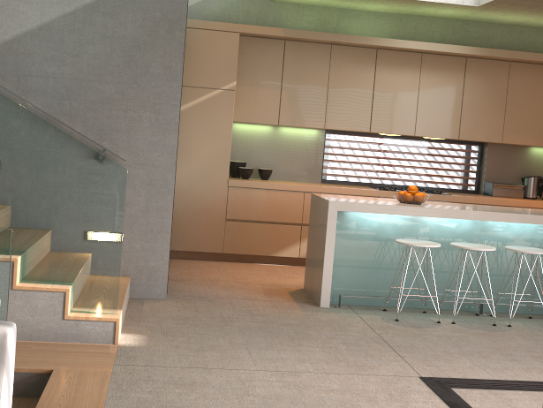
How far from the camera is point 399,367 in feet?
16.3

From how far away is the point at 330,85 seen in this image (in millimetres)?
8702

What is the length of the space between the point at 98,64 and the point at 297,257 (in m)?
3.41

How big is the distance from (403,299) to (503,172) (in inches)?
137

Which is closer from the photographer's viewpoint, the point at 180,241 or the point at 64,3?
the point at 64,3

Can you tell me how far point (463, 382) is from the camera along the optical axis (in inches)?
188

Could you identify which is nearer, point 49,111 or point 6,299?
point 6,299

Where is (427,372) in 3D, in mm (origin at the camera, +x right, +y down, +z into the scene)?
(977, 1051, 4920)

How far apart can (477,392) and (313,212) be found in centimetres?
279

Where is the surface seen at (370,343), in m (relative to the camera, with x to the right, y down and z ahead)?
(0.69, 0.98, 5.50)

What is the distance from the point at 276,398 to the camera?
419cm

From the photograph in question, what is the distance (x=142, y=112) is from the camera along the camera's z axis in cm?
623

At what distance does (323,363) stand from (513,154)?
5.48m

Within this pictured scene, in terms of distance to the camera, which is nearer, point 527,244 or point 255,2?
point 527,244

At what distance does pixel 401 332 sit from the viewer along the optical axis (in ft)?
19.4

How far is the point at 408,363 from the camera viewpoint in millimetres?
5084

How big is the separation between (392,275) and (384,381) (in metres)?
2.24

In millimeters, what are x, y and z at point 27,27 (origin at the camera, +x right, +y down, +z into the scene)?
(-1908, -1379, 6054)

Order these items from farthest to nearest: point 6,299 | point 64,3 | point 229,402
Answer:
point 64,3
point 229,402
point 6,299

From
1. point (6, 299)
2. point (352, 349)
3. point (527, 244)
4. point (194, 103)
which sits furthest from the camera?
point (194, 103)

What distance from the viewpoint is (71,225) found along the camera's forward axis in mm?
4941

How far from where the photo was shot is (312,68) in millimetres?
8654

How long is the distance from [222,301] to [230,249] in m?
2.03
